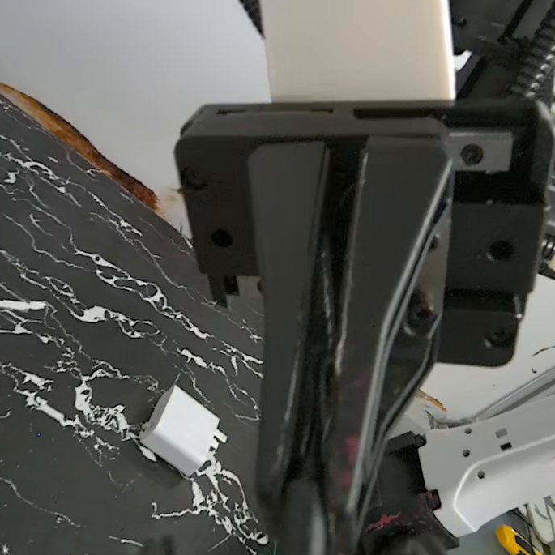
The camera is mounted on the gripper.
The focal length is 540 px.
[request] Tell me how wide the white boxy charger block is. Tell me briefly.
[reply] Close to 6.0 centimeters.
